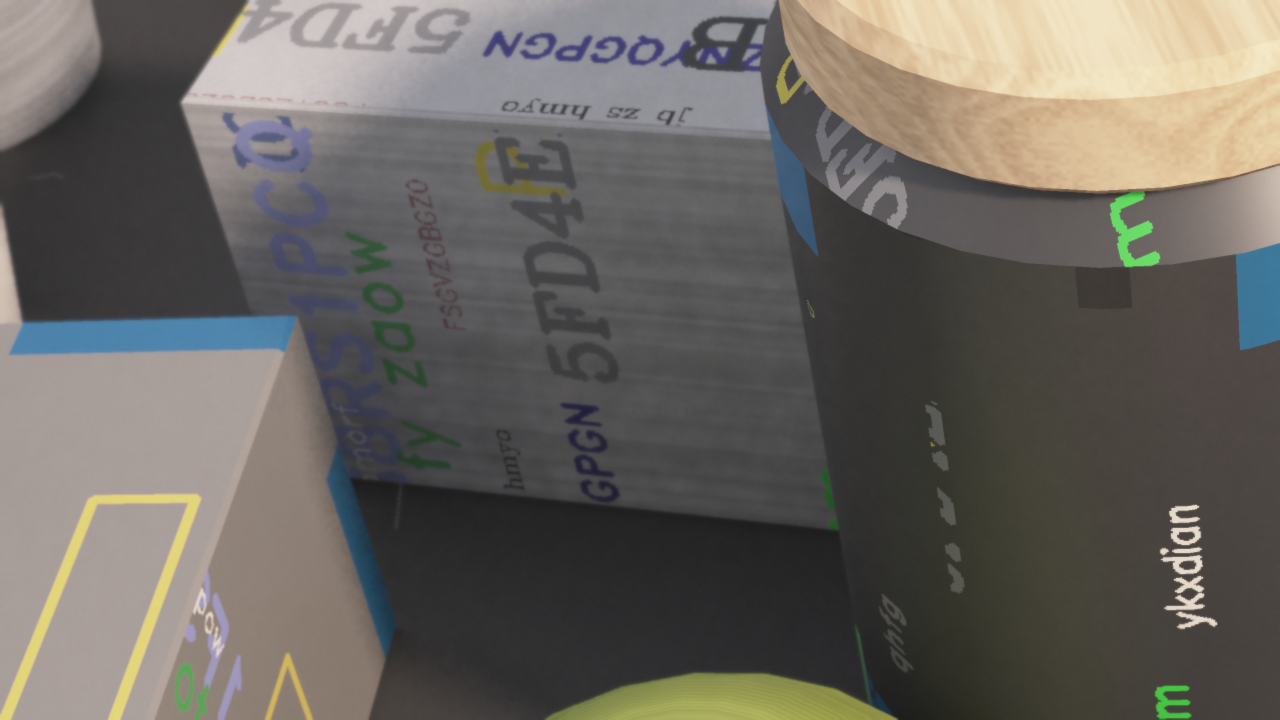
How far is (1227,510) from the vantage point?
0.307 m

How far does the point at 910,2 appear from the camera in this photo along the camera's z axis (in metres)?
0.290

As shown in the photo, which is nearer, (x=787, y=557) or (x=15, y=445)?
(x=15, y=445)

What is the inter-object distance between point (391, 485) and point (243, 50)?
78 mm

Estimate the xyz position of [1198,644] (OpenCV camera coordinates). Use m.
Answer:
(0.061, 0.031, 0.320)

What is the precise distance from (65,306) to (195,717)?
0.170 meters

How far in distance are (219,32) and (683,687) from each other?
10.93 inches

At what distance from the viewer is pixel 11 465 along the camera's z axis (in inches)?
15.44

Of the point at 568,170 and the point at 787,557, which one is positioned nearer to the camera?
the point at 568,170

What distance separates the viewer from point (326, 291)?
445mm

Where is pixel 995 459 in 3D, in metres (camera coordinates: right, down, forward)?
(0.037, 0.010, 0.310)

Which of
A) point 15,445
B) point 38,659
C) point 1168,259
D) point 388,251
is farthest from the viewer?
point 388,251

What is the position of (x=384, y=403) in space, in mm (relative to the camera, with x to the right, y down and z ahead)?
(-40, 7, 459)

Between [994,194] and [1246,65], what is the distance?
2.9 cm

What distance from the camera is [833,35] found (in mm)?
292

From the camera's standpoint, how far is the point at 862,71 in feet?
0.954

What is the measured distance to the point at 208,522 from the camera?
0.377m

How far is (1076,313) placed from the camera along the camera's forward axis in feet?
0.956

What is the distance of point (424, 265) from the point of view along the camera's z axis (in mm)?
435

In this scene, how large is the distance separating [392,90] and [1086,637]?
14.5 centimetres

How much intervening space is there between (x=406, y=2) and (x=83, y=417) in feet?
0.270

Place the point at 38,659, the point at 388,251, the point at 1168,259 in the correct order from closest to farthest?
1. the point at 1168,259
2. the point at 38,659
3. the point at 388,251

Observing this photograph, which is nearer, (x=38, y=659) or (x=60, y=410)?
(x=38, y=659)
